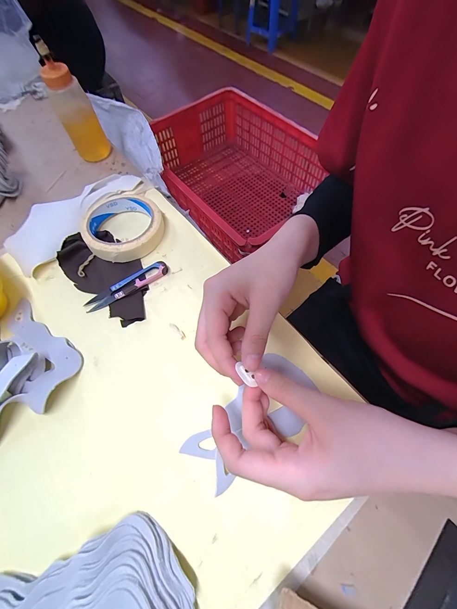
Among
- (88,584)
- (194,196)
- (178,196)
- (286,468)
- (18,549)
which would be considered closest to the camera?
(286,468)

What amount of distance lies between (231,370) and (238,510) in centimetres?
11.7

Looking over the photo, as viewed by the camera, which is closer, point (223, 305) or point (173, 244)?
point (223, 305)

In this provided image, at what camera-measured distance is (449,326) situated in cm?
22.5

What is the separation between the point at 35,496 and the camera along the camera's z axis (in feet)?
0.735

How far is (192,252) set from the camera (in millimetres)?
338

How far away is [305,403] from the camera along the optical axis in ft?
0.574

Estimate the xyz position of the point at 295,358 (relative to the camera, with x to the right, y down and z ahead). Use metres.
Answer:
(0.068, 0.055, 0.269)

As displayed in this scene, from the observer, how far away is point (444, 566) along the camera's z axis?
0.186 metres

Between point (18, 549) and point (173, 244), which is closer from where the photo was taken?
point (18, 549)

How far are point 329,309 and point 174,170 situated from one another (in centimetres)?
87.2

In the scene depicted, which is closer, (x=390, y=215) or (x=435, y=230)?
(x=435, y=230)

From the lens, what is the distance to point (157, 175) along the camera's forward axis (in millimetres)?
662

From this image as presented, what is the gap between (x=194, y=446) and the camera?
23.6 cm

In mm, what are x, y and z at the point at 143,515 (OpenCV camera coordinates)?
(-68, 169, 212)

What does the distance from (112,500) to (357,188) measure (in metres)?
0.361

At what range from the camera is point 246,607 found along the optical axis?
18.9 cm

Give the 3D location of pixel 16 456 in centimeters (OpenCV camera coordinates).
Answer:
(-18.8, 13.6, 23.5)

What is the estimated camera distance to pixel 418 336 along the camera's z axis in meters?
0.255

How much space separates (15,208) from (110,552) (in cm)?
42.9

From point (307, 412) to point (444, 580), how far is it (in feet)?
0.500

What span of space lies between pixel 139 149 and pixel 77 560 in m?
0.764

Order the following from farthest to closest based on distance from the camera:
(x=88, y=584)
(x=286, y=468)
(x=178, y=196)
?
(x=178, y=196) → (x=88, y=584) → (x=286, y=468)
